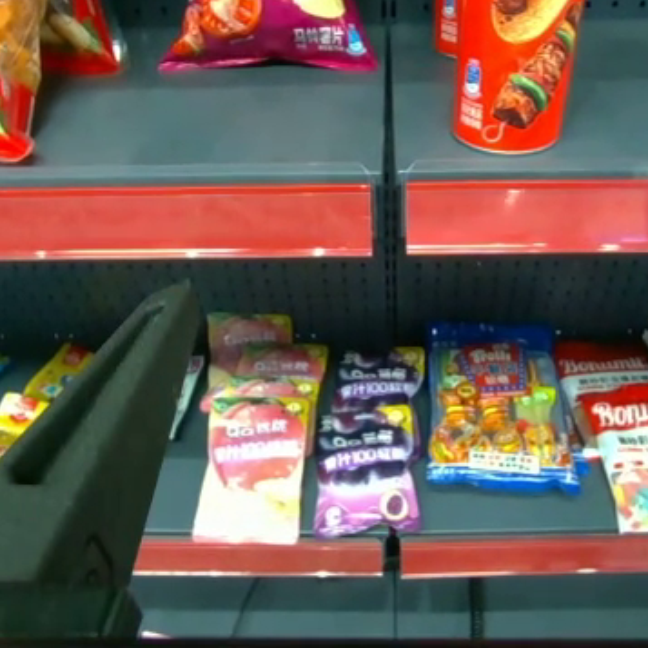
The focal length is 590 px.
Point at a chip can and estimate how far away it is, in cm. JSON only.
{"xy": [520, 28], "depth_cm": 29.9}
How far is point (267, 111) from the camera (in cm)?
39.6
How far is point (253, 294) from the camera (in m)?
0.756
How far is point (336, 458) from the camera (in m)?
0.656
